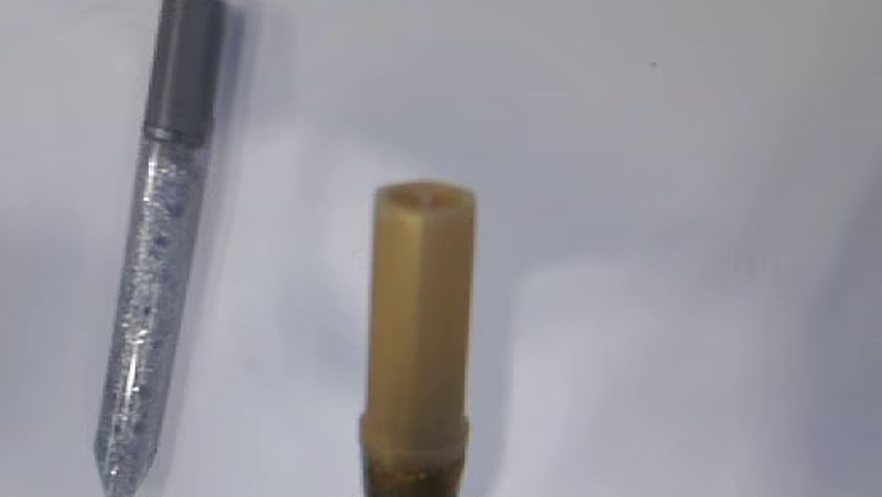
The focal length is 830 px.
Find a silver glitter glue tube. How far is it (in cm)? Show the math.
Location: (156, 269)
Edge pixels: (127, 246), (194, 256)
Apparent span = sqrt((194 - 127)^2 + (256 - 246)^2) = 68 px
Real span: about 1.6 cm
Depth = focal length * real span / apparent span = 830 * 1.6 / 68 = 19.5 cm
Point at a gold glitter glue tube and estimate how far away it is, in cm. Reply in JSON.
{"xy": [421, 320], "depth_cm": 9.4}
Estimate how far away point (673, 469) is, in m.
0.203
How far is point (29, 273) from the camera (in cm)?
21.5
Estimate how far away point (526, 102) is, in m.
0.184
